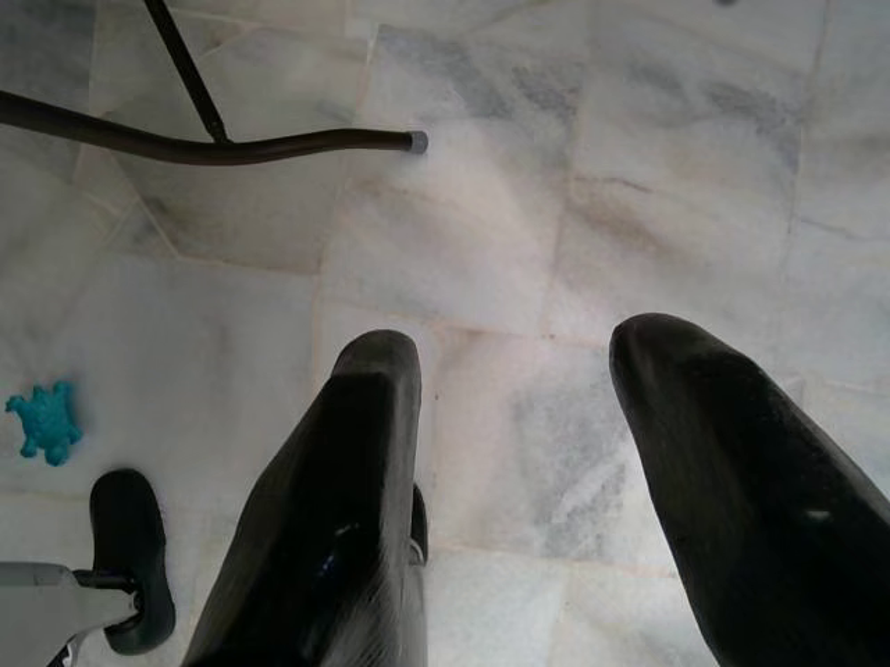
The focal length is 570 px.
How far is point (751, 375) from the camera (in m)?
0.073
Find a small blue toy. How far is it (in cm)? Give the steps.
Position in the image: (47, 416)
Edge pixels: (36, 386), (54, 466)
Size in the image = √((54 - 36)² + (466 - 386)²) = 82 px
Actual size ≈ 9.2 cm
Depth = focal length × actual size / size in the image = 570 × 9.2 / 82 = 64.0 cm
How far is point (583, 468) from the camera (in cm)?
65.8
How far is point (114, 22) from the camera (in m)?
0.702
